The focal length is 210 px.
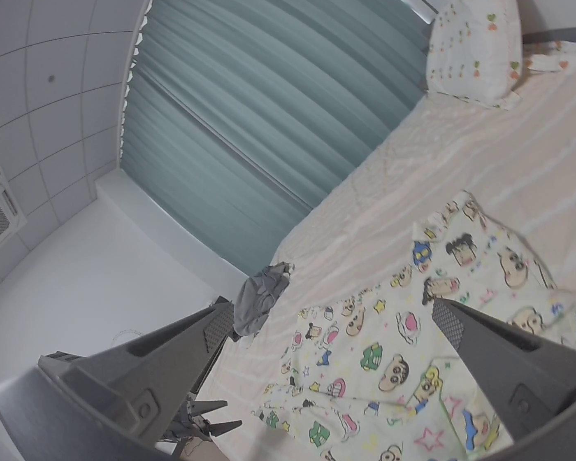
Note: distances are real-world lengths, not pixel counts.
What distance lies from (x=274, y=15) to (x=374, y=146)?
1220 mm

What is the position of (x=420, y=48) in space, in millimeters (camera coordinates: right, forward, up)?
(798, 864, 1136)

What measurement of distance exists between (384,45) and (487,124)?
3.738 ft

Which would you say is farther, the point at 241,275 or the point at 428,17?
the point at 241,275

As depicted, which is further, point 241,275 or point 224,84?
point 241,275

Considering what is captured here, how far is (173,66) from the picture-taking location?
152.5 cm

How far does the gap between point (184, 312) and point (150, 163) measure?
1.874m

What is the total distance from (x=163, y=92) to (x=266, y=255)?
207.3 centimetres

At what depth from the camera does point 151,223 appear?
2701 mm

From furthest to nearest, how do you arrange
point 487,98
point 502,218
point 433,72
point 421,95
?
point 421,95, point 433,72, point 487,98, point 502,218

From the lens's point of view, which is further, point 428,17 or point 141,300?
point 141,300

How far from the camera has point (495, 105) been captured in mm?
294

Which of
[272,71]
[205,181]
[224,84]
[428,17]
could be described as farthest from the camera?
[205,181]

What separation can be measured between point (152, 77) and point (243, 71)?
3.696 feet

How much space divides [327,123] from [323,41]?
588 millimetres

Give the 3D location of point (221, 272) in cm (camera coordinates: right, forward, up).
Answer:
(-90.8, 293.2, -58.3)

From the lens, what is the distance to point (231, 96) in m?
1.531

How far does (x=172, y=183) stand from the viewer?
2439 mm

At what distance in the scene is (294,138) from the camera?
1.580 m

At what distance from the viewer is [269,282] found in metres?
1.018

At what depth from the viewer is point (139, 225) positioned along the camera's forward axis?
260.3 centimetres

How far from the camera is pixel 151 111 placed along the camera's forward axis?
191.7cm

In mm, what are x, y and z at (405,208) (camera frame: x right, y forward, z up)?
(291, 476, 48)
